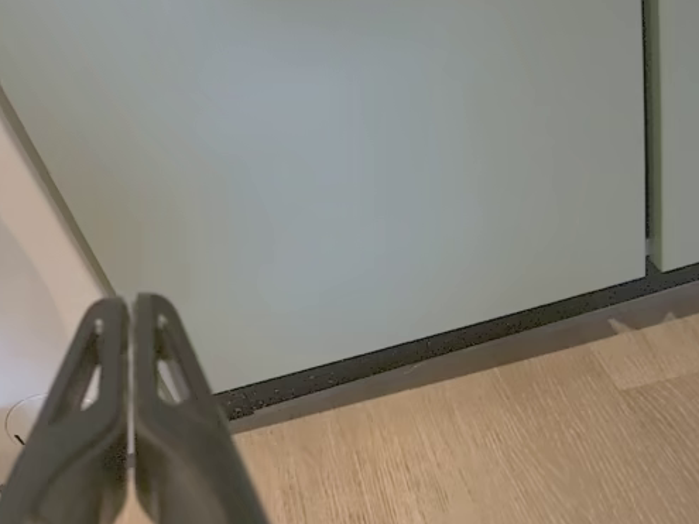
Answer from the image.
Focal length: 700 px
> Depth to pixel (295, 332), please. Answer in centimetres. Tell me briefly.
The depth is 61.3cm.
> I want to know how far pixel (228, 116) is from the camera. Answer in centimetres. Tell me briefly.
Roughly 47.4cm from the viewpoint.
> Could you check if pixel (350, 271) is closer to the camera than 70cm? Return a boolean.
True
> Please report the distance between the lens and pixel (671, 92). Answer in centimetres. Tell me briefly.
It's 55.0cm away.
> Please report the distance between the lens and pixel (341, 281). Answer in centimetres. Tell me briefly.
Maybe 58.7cm.
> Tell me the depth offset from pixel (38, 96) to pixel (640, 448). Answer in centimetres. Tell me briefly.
Pixel (640, 448) is 20.3cm farther back.
